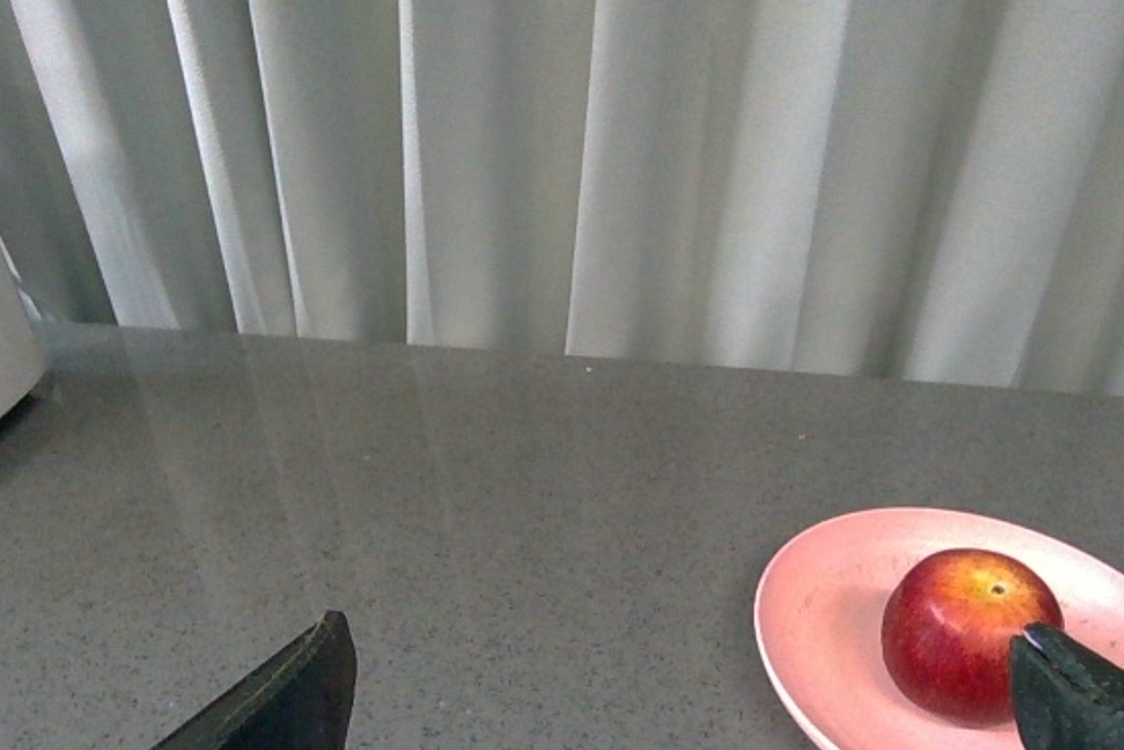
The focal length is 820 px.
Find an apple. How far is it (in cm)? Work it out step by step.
Location: (957, 607)
Edges: (921, 707), (1007, 556)
Apparent size = sqrt((1007 - 921)^2 + (707 - 556)^2) = 174 px
True size ≈ 8.1 cm
Distance = focal length * true size / apparent size = 820 * 8.1 / 174 = 38.2 cm
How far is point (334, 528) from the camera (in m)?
0.527
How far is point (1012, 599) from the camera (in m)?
0.358
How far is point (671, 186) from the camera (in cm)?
67.0
